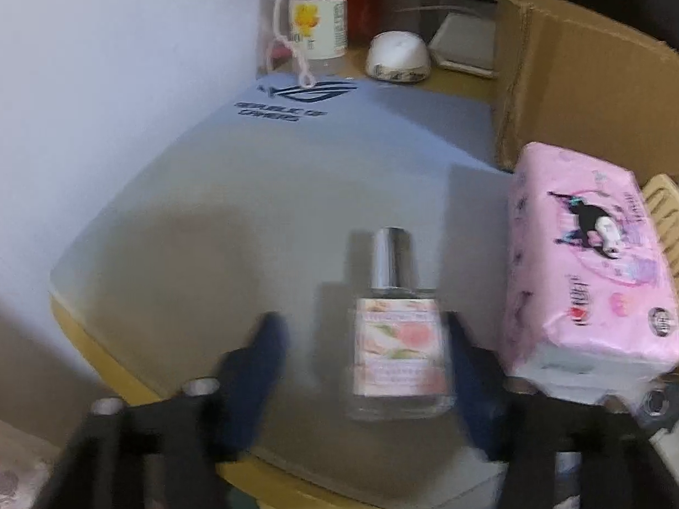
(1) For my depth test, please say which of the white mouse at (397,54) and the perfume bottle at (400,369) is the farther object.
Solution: The white mouse
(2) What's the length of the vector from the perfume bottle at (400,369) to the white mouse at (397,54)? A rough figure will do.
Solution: Roughly 29 centimeters
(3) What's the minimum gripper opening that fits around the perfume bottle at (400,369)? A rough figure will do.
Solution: Roughly 3 centimeters
